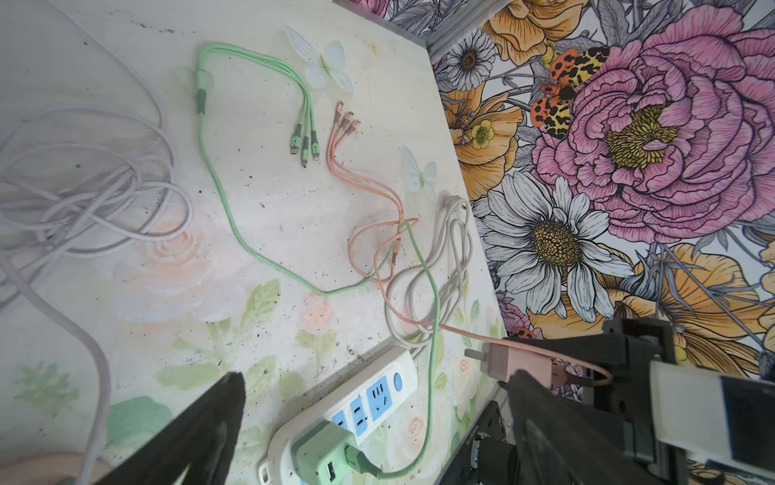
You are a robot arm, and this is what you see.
Question: Relative to the gripper, is the plug at (504, 359) on the left? Return a boolean.
Answer: false

Question: you're the gripper. is the power strip less than 600 mm from your fingertips? Return a boolean.
Answer: true

Question: What's the z-distance of the plug at (504, 359) from the camera? Tell me briefly.
Answer: The camera is 209 mm from the plug at (504, 359).

